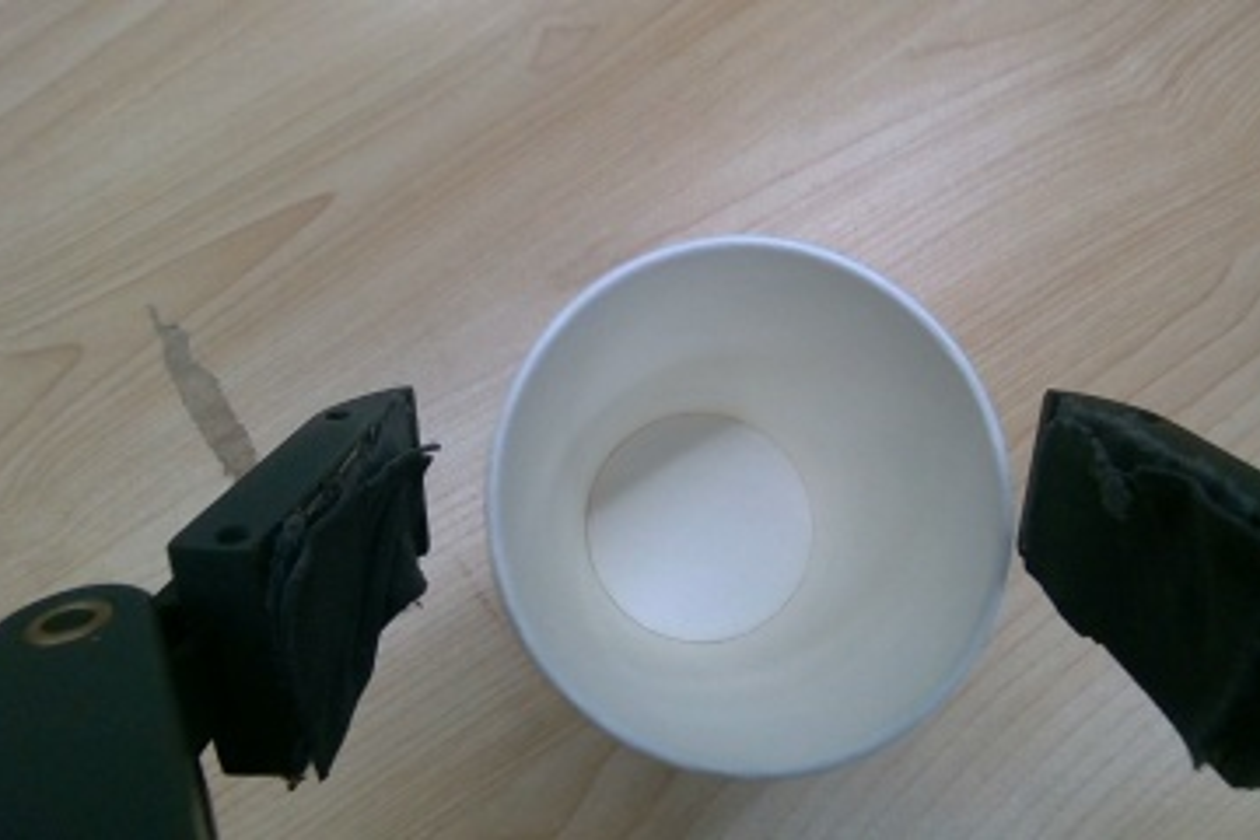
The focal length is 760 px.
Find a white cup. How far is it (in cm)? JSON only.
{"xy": [754, 537], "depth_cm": 17.8}
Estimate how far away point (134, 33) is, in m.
0.204
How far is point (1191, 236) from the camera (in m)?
0.198
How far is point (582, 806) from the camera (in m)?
0.168
